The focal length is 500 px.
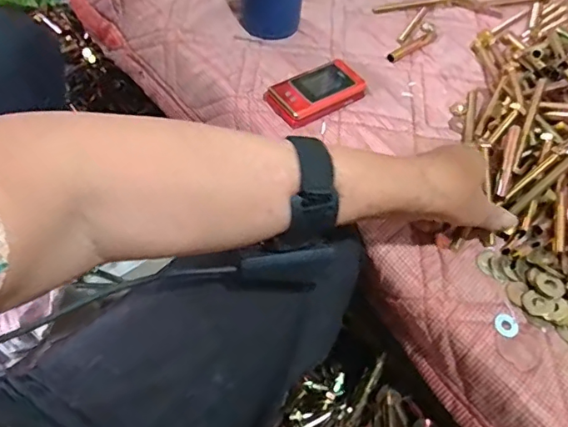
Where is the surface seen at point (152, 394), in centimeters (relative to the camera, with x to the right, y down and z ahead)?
(-9.7, 13.4, 36.8)

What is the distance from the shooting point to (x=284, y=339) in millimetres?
406

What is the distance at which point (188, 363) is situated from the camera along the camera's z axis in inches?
14.68

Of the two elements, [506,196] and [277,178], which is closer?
[277,178]

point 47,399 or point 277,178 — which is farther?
point 47,399

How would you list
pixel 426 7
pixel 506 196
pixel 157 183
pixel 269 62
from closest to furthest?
1. pixel 157 183
2. pixel 506 196
3. pixel 269 62
4. pixel 426 7

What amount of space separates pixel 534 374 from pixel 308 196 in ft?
0.783

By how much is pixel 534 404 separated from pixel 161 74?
0.522 m

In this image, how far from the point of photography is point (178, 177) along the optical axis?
0.279m

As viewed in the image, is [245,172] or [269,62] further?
[269,62]

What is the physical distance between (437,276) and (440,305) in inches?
1.06

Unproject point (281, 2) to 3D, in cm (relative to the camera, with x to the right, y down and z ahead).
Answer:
(-0.4, -25.4, 59.9)

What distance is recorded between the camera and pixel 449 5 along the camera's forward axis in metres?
0.698

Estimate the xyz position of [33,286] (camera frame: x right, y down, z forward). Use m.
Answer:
(-0.123, 0.036, 0.244)

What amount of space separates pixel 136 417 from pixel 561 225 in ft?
1.309

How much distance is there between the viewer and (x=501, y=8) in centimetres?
70.3

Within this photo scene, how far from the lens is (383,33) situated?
64.6cm

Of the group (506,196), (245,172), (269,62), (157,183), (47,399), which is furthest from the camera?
(269,62)

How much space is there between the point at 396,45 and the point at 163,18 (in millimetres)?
297

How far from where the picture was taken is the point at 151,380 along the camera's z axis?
36.7 centimetres

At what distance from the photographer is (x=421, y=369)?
1.496 ft

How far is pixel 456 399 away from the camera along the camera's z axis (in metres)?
0.430

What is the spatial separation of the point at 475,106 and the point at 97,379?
0.482m
